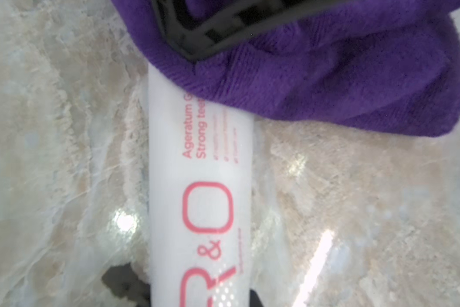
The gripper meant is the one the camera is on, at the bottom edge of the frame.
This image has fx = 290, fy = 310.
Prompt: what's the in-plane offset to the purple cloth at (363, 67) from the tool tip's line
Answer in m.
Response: 0.059 m right, 0.059 m up.

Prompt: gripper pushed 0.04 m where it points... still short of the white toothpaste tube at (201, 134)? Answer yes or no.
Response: No.

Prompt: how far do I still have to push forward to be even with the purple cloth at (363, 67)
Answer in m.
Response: 0.044 m.

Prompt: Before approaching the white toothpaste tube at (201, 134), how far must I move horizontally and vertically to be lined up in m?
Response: 0.000 m left, 0.047 m up.

